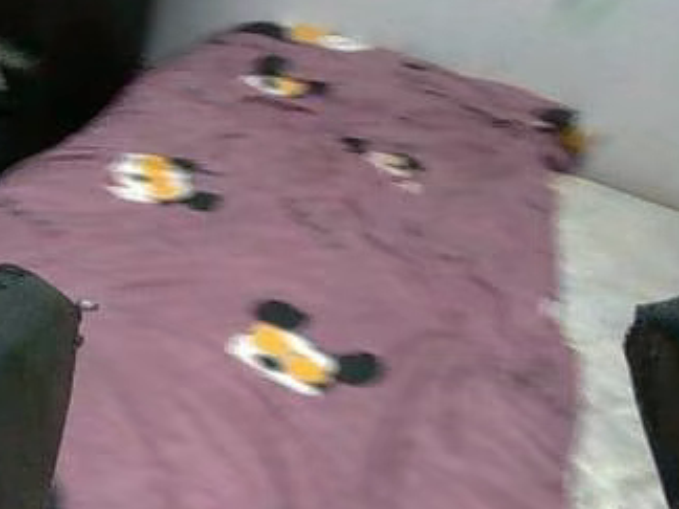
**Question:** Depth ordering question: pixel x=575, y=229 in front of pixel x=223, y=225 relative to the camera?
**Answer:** no

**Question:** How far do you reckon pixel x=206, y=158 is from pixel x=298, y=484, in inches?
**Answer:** 20.5

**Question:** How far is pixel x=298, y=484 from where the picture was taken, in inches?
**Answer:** 23.5

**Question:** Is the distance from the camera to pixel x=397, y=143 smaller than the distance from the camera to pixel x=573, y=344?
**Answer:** no

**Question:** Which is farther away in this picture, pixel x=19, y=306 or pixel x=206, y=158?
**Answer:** pixel x=206, y=158

